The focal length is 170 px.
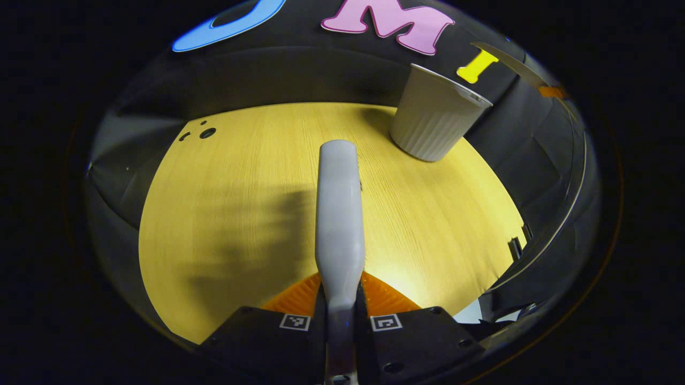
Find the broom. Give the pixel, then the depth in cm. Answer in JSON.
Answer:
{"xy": [339, 214], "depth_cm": 10.6}

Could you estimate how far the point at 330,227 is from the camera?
10.1 cm

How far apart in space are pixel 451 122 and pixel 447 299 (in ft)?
1.221

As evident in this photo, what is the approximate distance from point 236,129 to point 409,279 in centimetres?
49.8

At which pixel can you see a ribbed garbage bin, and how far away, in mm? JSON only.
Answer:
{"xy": [433, 120], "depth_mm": 271}

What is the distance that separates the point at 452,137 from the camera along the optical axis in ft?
0.950

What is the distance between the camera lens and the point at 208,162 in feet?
0.867

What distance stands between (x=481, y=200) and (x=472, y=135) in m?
0.458

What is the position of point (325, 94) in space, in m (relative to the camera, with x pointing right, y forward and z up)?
(-0.047, 0.397, 0.322)

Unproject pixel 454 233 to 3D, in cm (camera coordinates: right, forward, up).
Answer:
(22.6, 28.3, -8.6)

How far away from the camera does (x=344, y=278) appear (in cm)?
8.7

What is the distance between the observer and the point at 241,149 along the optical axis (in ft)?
0.981

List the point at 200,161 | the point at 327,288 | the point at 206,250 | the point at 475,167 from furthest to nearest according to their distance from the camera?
the point at 475,167
the point at 200,161
the point at 206,250
the point at 327,288

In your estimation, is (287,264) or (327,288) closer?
(327,288)

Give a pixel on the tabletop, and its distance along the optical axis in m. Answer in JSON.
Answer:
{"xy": [225, 214], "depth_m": 0.224}

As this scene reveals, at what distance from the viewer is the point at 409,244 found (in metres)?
0.259

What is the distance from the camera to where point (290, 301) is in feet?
0.269

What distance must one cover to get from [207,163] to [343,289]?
35.5cm

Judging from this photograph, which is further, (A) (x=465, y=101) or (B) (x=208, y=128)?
(B) (x=208, y=128)

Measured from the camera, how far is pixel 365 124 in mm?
421
